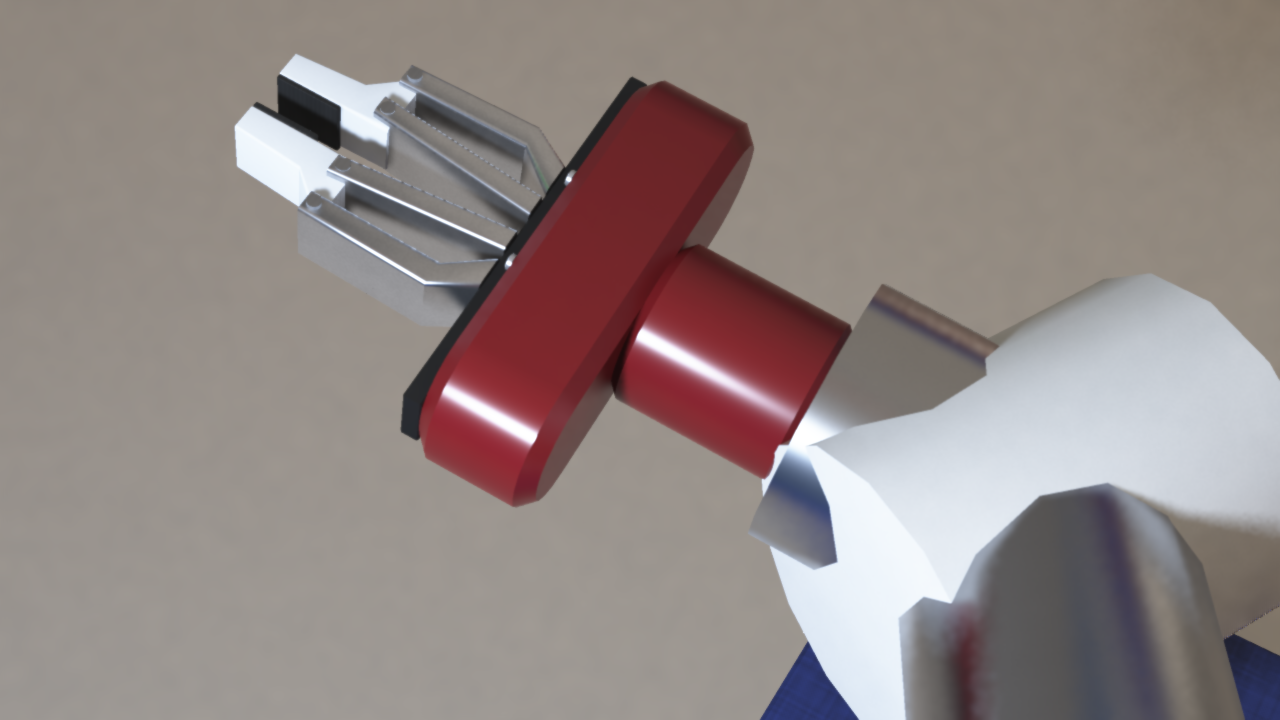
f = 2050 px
Please determine how far apart pixel (x=835, y=652) and pixel (x=944, y=281) are. Use cm. About 126.6 cm, straight-line.
Now determine: pixel (x=876, y=641) or pixel (x=755, y=4), which is farther from the camera? Pixel (x=755, y=4) is deeper.
Please tell me the depth of pixel (x=549, y=467) as seen from the camera. Use cm. That's 56.1 cm.
is pixel (x=591, y=208) closer than 37 cm to the camera no
Which object has the greater depth, pixel (x=944, y=281) or pixel (x=353, y=247)? Farther: pixel (x=944, y=281)
So how far away from us is pixel (x=835, y=652) in this picture, in cm? Depth: 59.0 cm.
Checking: how far is pixel (x=591, y=208) from pixel (x=549, y=467), in cm? roughly 7.5 cm
